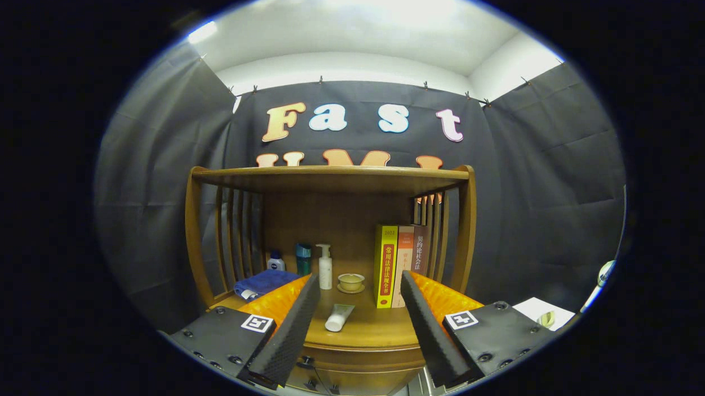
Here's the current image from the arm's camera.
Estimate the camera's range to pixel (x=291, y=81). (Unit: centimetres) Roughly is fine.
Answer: ~108 cm
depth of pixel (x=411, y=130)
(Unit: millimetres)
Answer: ~930 mm
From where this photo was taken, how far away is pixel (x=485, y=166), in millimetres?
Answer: ~875 mm
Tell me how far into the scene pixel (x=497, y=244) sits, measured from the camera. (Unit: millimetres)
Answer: ~797 mm
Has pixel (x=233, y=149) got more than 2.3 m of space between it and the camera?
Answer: no
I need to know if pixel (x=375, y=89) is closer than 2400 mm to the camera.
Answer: yes
